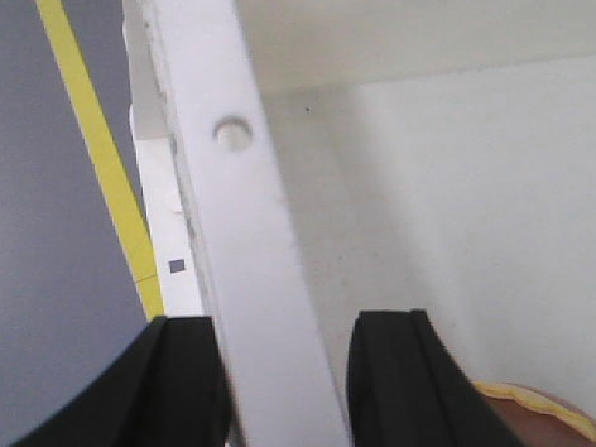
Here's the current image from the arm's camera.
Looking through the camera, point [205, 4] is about 11.6 cm away.
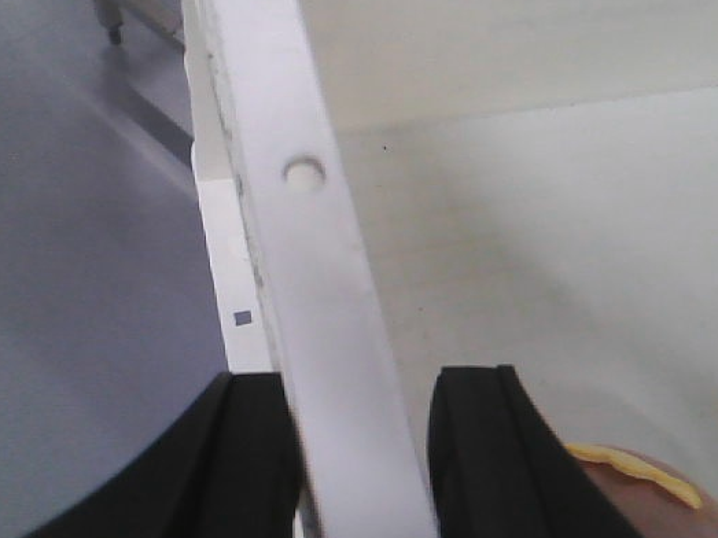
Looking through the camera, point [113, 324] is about 120.8 cm away.
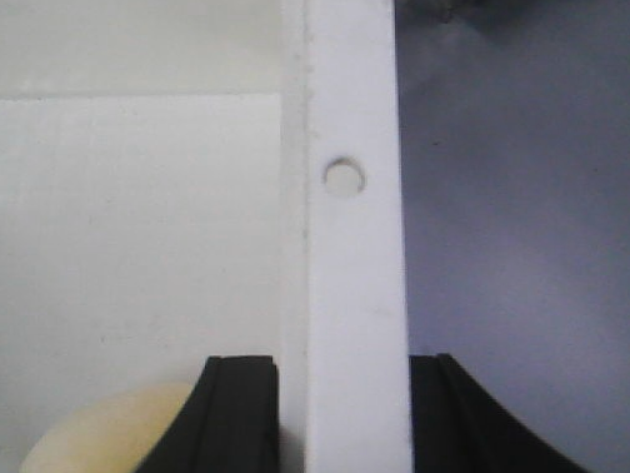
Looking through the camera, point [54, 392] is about 35.1 cm away.
